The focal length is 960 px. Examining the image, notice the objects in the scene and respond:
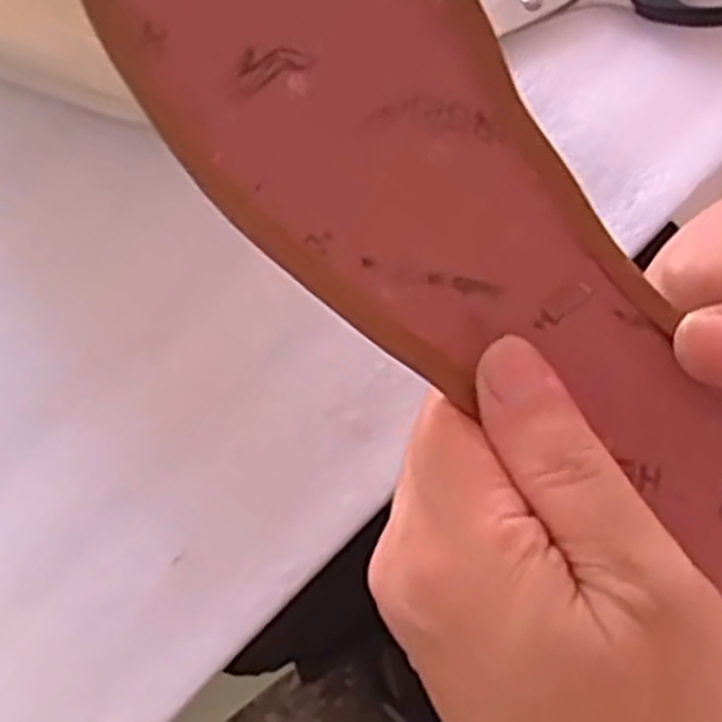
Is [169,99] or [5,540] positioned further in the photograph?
[5,540]

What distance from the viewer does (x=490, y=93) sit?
0.22 meters

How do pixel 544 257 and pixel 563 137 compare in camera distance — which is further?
pixel 563 137

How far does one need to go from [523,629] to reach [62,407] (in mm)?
195

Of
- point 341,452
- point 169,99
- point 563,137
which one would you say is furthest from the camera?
point 563,137

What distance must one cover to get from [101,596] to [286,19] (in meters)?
0.19

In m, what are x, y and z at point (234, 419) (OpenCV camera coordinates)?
(-0.040, 0.018, 0.322)

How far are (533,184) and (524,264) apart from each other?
0.02 m

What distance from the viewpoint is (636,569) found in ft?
0.66

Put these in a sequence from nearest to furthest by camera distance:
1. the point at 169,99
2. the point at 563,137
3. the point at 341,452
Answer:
the point at 169,99
the point at 341,452
the point at 563,137

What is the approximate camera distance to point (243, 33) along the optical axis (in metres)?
0.21

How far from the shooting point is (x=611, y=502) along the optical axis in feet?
0.67

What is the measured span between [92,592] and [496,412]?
16.2cm

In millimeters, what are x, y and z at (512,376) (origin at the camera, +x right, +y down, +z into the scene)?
(35, 3, 218)

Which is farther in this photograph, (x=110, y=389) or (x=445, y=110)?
(x=110, y=389)

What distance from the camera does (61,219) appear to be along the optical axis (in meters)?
0.35

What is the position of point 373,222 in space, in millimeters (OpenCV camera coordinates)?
(3, -32, 220)

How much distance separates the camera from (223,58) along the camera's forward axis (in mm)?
213

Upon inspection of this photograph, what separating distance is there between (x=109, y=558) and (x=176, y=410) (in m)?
0.05

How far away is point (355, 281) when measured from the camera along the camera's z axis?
0.22 metres

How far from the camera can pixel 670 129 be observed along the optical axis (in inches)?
13.35

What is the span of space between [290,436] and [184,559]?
49mm

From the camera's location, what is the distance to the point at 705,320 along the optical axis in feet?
0.72
